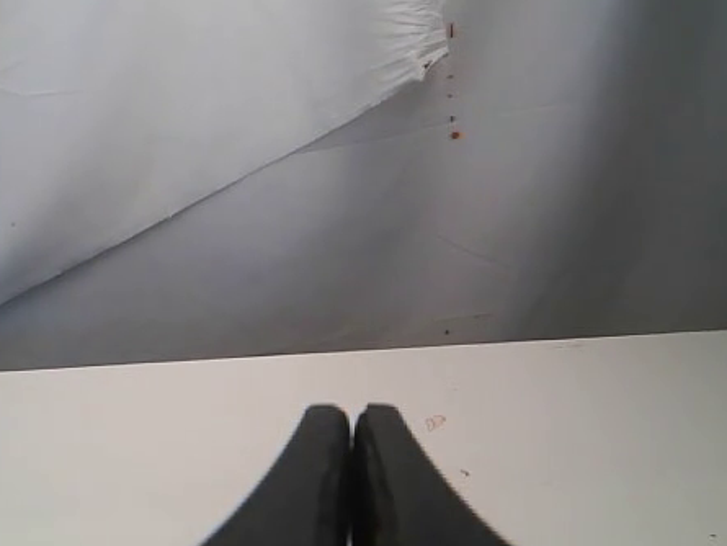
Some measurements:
The camera is separated from the surface at (x=208, y=424) by 22.8 inches.
The camera depth at the surface at (x=40, y=483) is 20.5 inches.
The z-distance from the camera to the surface at (x=51, y=84) is 30.6 inches.
The depth of the surface at (x=128, y=17) minus the depth of the surface at (x=580, y=376) comes out to 5.8 inches.
The camera is separated from the surface at (x=688, y=260) by 38.1 inches.
